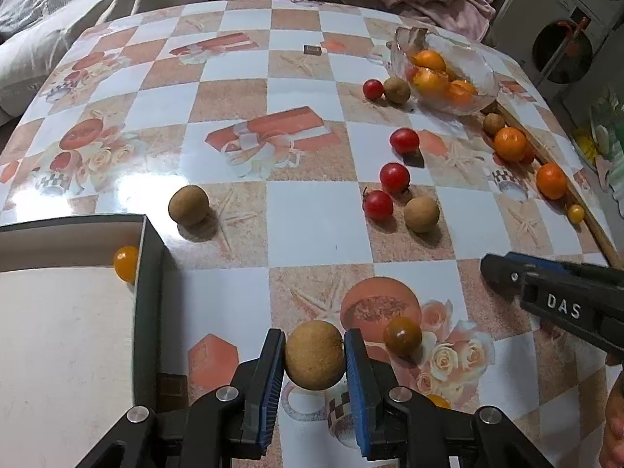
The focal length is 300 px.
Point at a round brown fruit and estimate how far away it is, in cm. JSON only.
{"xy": [314, 351], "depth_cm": 10.3}
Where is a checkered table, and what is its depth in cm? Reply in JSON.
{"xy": [312, 231], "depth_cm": 19.2}
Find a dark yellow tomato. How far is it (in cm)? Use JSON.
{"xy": [403, 335], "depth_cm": 15.7}
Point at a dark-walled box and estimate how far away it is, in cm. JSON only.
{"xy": [149, 269], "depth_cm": 14.4}
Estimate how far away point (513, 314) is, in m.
0.191
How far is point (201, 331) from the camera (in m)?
0.159
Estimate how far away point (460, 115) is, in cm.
26.0
